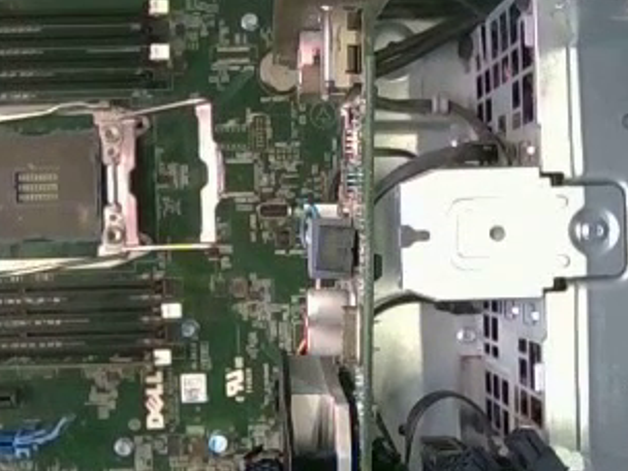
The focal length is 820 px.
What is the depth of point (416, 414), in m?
0.36
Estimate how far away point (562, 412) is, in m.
0.30
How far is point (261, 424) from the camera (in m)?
0.38
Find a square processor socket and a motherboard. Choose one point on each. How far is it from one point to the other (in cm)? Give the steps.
Square processor socket: pixel (36, 184), depth ≈ 37.1 cm
Motherboard: pixel (13, 284), depth ≈ 37.1 cm
Offset in the image plane ≈ 4.6 cm
Depth offset = 37.1 − 37.1 = 0.0 cm
Total distance = √(offset in the image plane² + depth offset²) = √(4.6² + 0.0²) = 4.6 cm
